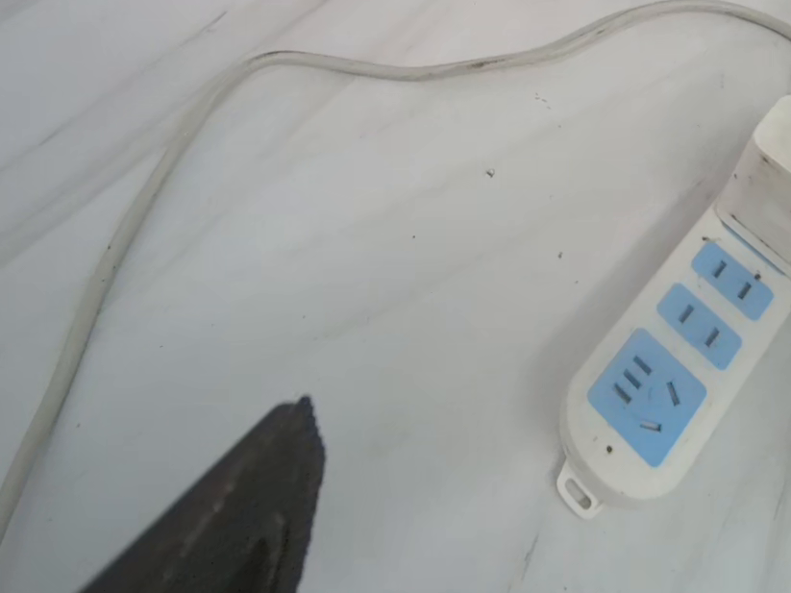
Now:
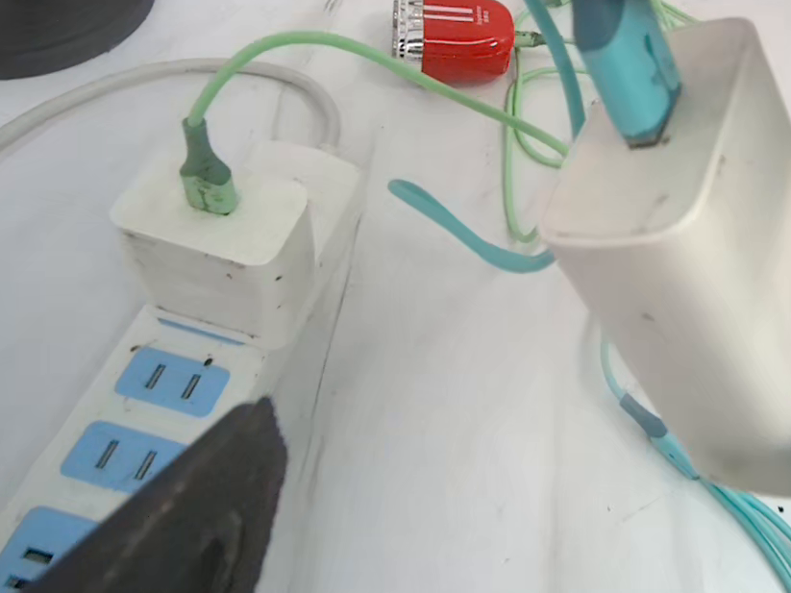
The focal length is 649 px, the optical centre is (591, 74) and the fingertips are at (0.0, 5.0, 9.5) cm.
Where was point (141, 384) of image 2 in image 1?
[710, 271]
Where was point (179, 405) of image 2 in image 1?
[735, 301]
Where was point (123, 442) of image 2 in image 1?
[697, 311]
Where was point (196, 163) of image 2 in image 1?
out of view
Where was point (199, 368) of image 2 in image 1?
[750, 279]
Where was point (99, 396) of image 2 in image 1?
[679, 264]
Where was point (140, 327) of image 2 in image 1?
[708, 223]
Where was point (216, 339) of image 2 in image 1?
[765, 261]
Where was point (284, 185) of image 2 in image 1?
out of view
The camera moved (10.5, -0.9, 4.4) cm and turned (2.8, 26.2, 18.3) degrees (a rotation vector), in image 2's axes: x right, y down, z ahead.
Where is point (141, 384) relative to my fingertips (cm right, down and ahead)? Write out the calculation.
In image 1: (710, 271)
Lens distortion: small
With the camera's turn undone = (710, 271) rotated by (-2.8, -26.2, -18.3) degrees = (476, 306)
Parallax in x = 476 - 141 = 335 px
Pixels from centre = 476 - 591 = -115 px
Depth = (focal length * move right - pixels from centre * move ahead) / parallax = (649 * 10.5 - (-115) * 4.4) / 335 = (6814.5 - (-506)) / 335 = 7320.5 / 335 = 21.9 cm
Right of the camera ~ -15.2 cm
Down from the camera ~ 9.9 cm
From the fingertips = (right, down, depth) - fingertips = (-15.2, 9.9, 21.9) - (0.0, 5.0, 9.5) = (-15.2, 4.9, 12.4) cm
Between the fingers? no
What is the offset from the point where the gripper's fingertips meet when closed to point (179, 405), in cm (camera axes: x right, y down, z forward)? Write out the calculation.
In image 1: (735, 301)
Lens distortion: small
With the camera's turn undone = (735, 301) rotated by (-2.8, -26.2, -18.3) degrees = (508, 323)
Parallax in x = 508 - 179 = 329 px
Pixels from centre = 508 - 591 = -83 px
Depth = (focal length * move right - pixels from centre * move ahead) / parallax = (649 * 10.5 - (-83) * 4.4) / 329 = (6814.5 - (-365.2)) / 329 = 7179.7 / 329 = 21.8 cm
Right of the camera ~ -13.9 cm
Down from the camera ~ 10.4 cm
From the fingertips = (right, down, depth) - fingertips = (-13.9, 10.4, 21.8) - (0.0, 5.0, 9.5) = (-13.9, 5.4, 12.3) cm
Between the fingers? no
